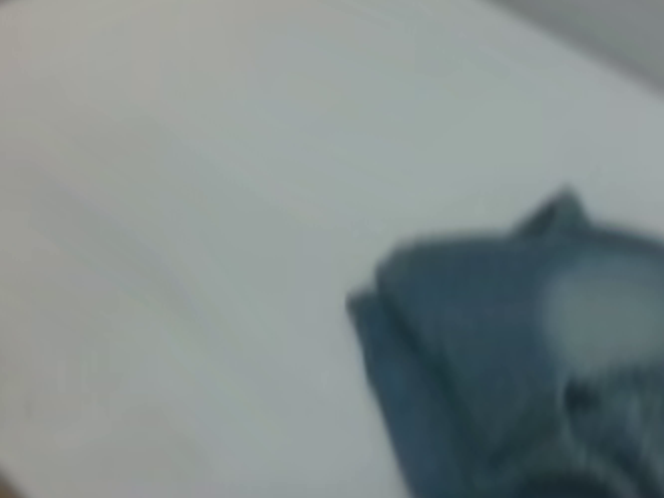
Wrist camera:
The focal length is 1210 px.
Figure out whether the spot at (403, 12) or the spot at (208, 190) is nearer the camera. spot at (208, 190)
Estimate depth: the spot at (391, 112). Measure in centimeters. 89.6
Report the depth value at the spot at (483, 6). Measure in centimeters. 100.9
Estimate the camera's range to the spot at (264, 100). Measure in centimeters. 90.4
